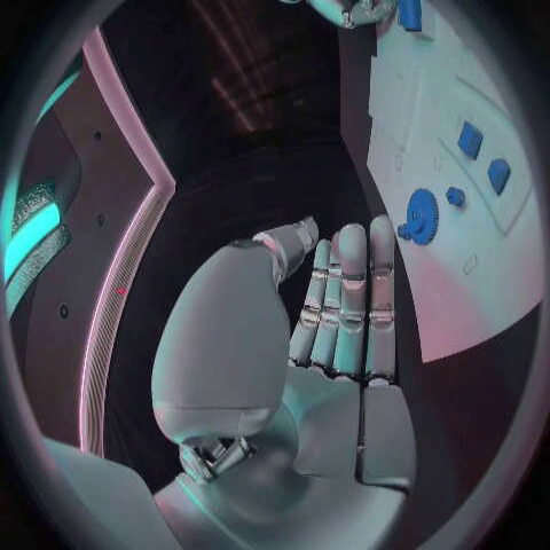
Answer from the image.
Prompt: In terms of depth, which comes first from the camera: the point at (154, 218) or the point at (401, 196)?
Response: The point at (401, 196).

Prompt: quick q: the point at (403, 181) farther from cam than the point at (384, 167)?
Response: Nope.

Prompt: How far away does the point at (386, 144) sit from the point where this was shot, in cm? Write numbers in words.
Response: Twenty-one centimetres.

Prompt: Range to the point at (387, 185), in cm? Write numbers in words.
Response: Twenty-four centimetres.

